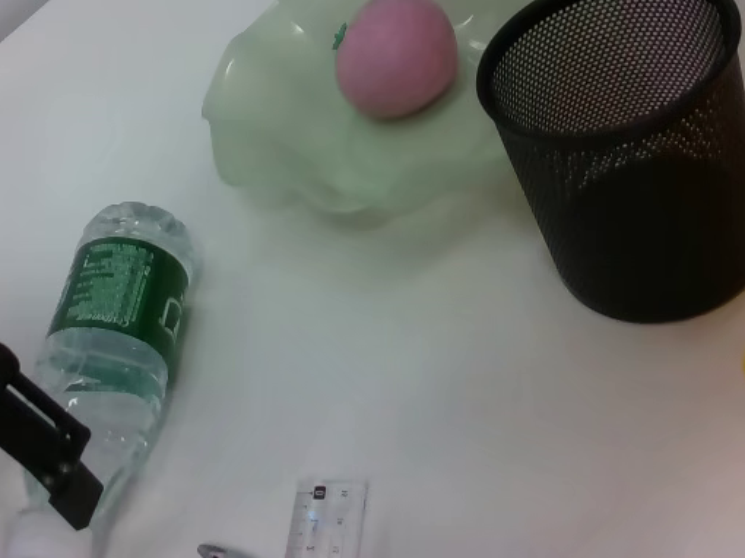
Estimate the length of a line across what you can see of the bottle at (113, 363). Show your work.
True size ≈ 5.8 cm
Edge pixels: (44, 344), (168, 379)
Apparent size = √((168 - 44)² + (379 - 344)²) = 129 px
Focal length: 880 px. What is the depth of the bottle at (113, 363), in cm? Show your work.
Depth = focal length × true size / apparent size = 880 × 5.8 / 129 = 39.6 cm
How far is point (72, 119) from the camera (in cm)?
65.8
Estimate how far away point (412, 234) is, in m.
0.421
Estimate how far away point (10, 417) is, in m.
0.331
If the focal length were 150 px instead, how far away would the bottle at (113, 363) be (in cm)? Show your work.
Depth = focal length × true size / apparent size = 150 × 5.8 / 129 = 6.7 cm
